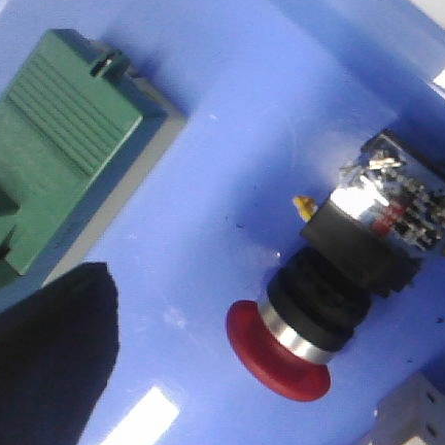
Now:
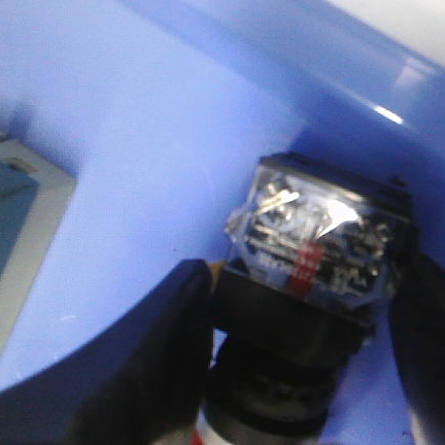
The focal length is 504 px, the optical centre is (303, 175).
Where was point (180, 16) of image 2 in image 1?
[304, 7]
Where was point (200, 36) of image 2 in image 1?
[315, 24]
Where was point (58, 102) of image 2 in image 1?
[185, 55]
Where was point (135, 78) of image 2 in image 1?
[252, 48]
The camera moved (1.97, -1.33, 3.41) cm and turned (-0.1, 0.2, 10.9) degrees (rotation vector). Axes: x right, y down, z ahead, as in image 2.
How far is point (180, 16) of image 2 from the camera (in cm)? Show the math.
Match in image 1: (304, 7)
Lens distortion: small
Without the rotation = (304, 7) rotated by (0.1, -0.2, -10.9) degrees = (270, 9)
Parallax in x = 270 − 180 = 90 px
Pixels from centre = 270 − 303 = -33 px
Depth = (focal length × move right − pixels from centre × move ahead) / parallax = (504 × 1.97 − (-33) × 3.41) / 90 = (992.88 − (-112.53)) / 90 = 1105.41 / 90 = 12.3 cm
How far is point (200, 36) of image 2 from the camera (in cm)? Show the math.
Match in image 1: (315, 24)
Lens distortion: small
Without the rotation = (315, 24) rotated by (0.1, -0.2, -10.9) degrees = (284, 24)
Parallax in x = 284 − 200 = 84 px
Pixels from centre = 284 − 303 = -19 px
Depth = (focal length × move right − pixels from centre × move ahead) / parallax = (504 × 1.97 − (-19) × 3.41) / 84 = (992.88 − (-64.79)) / 84 = 1057.67 / 84 = 12.6 cm
